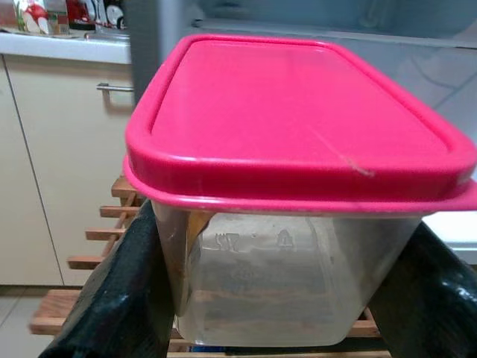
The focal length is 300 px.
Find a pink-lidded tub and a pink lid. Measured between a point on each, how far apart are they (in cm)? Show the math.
Pink-lidded tub: pixel (291, 169), depth ≈ 5.1 cm
Pink lid: pixel (246, 123), depth ≈ 6.1 cm
Difference across the image ≈ 1.2 cm
Depth difference = 6.1 - 5.1 = 1.0 cm
Distance = √(difference across the image² + depth difference²) = √(1.2² + 1.0²) = 1.6 cm
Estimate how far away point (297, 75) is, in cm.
8.6
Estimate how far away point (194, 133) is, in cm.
5.8
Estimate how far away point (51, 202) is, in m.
0.768
